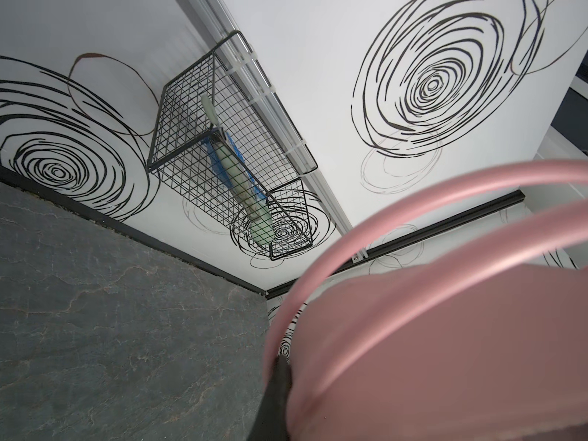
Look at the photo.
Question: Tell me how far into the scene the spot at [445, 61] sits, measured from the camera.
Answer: I'd say 41.4 cm.

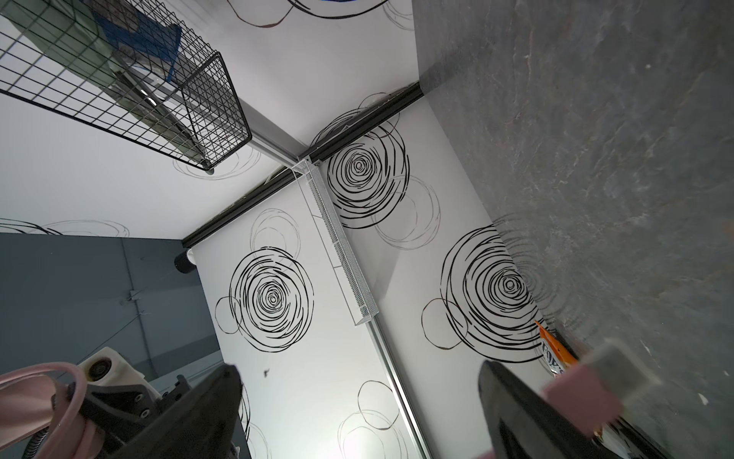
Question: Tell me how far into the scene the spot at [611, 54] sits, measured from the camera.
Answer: I'd say 15.4 cm.

